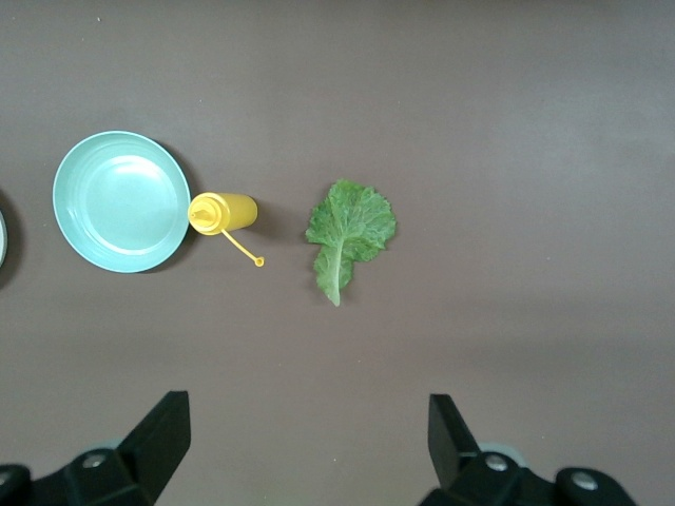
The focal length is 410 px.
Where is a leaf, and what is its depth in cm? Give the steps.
Position in the image: (352, 226)
Edge pixels: (315, 270), (377, 193)
Apparent span = √((377 - 315)² + (270 - 193)²) = 99 px
Real span ≈ 13.9 cm
Depth = focal length × real span / apparent span = 410 × 13.9 / 99 = 57.6 cm
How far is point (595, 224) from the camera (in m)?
0.578
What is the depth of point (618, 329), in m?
0.598
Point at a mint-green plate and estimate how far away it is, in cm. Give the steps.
Position in the image: (120, 189)
Edge pixels: (121, 131), (121, 271)
Apparent span = 271 - 131 = 140 px
Real span ≈ 19.9 cm
Depth = focal length × real span / apparent span = 410 × 19.9 / 140 = 58.3 cm
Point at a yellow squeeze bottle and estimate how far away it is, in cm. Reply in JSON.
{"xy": [214, 213], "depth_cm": 44.2}
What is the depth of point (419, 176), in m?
0.578
